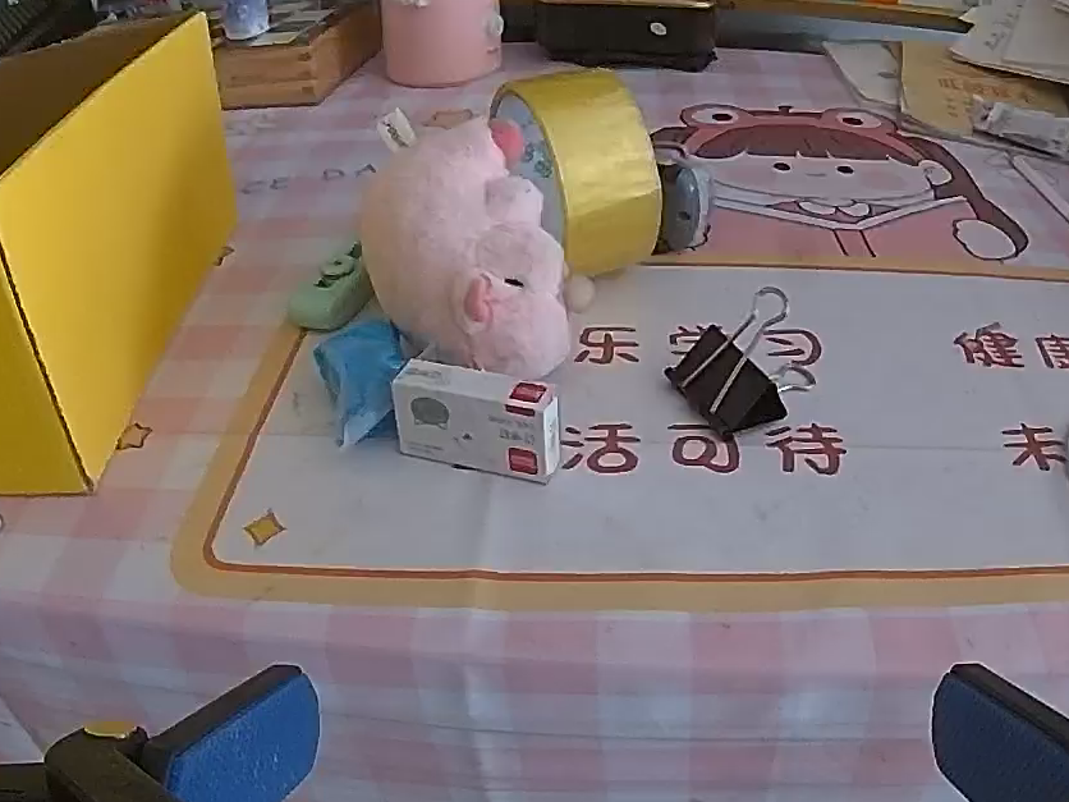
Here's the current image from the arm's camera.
Which object, the yellow tape roll or the small white box located at x=478, y=422, has the smaller real-world dimensions?
A) the yellow tape roll
B) the small white box
Answer: B) the small white box
Which 3D move takes the pink plush pig located at x=466, y=247 to the black case located at x=623, y=13, stated as camera left/right, up/down and forward/back distances?
A) 5.6 cm left, 24.0 cm down, 30.6 cm forward
B) 5.6 cm right, 24.0 cm down, 30.6 cm forward
C) 5.6 cm left, 24.0 cm up, 30.6 cm forward
D) 5.6 cm right, 24.0 cm up, 30.6 cm forward
Answer: D) 5.6 cm right, 24.0 cm up, 30.6 cm forward
For the small white box located at x=478, y=422 to end up at the black binder clip, does it shift right or left?
A) right
B) left
Answer: A) right
On the screen, to get to the pink plush pig, which vertical direction does the small white box located at x=478, y=422 need to take?
A) down
B) up
Answer: B) up
The yellow tape roll stays put while the black case located at x=623, y=13 is moved to it. Is that move closer to the camera or farther from the camera?
A) farther
B) closer
Answer: B) closer
Please state whether the yellow tape roll is down or up from the black case located at x=623, y=13 in the image frame.
A) up
B) down
Answer: B) down
Down or up in the picture: which way must the black case located at x=623, y=13 go to end up at the black binder clip?
A) up
B) down
Answer: B) down
In camera depth, does carrying the black binder clip to the black case located at x=623, y=13 take it farther from the lens or closer to the lens?
A) farther
B) closer
Answer: A) farther
